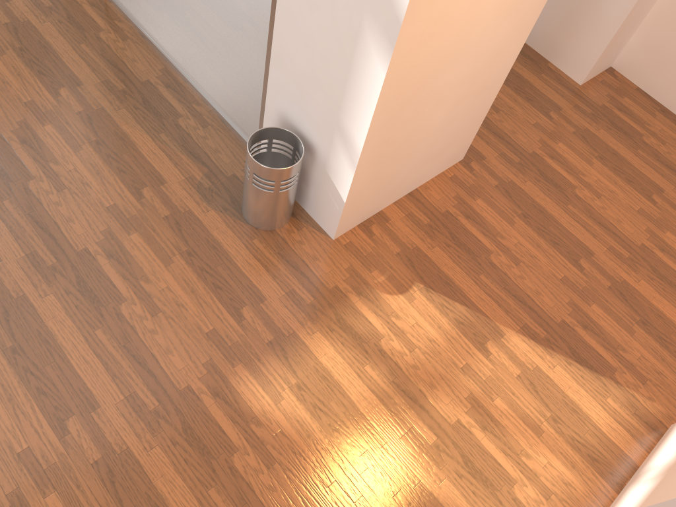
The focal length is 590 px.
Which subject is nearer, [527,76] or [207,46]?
[207,46]

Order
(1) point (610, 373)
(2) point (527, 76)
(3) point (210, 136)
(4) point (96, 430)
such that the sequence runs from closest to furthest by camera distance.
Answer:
(4) point (96, 430)
(1) point (610, 373)
(3) point (210, 136)
(2) point (527, 76)

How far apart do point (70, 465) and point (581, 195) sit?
2.90 m

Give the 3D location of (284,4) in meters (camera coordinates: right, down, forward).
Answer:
(-0.21, -0.96, 2.27)

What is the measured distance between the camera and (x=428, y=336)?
2.68 metres

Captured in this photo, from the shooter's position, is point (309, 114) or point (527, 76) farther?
point (527, 76)

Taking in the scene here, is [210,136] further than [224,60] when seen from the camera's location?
Yes

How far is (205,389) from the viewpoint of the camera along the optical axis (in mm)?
2352

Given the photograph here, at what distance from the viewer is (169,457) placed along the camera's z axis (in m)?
2.19

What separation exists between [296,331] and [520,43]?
1.65m

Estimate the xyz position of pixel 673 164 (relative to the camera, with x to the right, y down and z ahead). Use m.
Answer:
(2.10, -0.56, 3.68)

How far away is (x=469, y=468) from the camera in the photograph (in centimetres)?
238

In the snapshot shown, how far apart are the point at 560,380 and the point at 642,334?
0.57 m

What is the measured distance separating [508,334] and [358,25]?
1568mm

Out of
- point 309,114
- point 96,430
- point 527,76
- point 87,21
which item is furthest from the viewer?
point 527,76

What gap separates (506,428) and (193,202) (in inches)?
69.5

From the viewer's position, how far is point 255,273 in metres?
2.69

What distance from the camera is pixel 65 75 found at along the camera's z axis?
3.14 meters

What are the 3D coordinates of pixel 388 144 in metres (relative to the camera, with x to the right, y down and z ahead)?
(0.21, -0.46, 2.48)

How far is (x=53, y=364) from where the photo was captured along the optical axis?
90.4 inches

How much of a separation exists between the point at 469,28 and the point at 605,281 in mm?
1586

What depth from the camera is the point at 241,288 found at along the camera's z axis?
263 cm

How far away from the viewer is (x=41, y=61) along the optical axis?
316 centimetres
